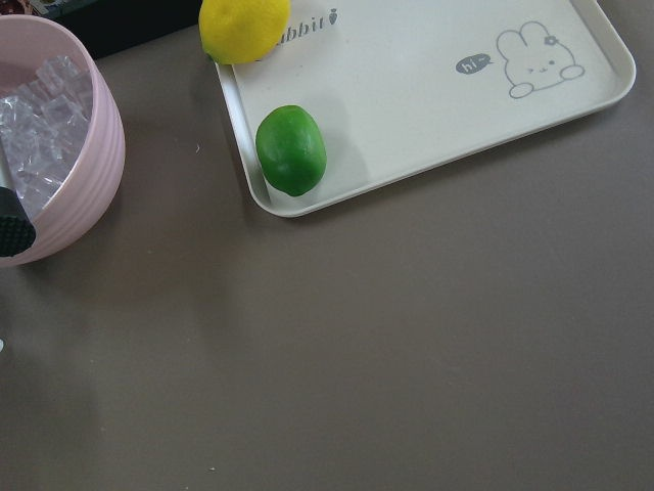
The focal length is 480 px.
Of the two, the point at (x=51, y=382) and the point at (x=581, y=335), the one nearest the camera is the point at (x=581, y=335).
A straight line from the point at (x=322, y=250) to the point at (x=389, y=88) would be 148 mm long.
Of the point at (x=322, y=250) and the point at (x=94, y=116), nearest the camera position is the point at (x=94, y=116).
Of the point at (x=389, y=88) and the point at (x=44, y=250), the one with the larger depth is the point at (x=389, y=88).
The distance between the lens and the point at (x=633, y=396) is 302 mm.
The actual distance between the point at (x=633, y=396) and the point at (x=581, y=335) is close to 47 mm.
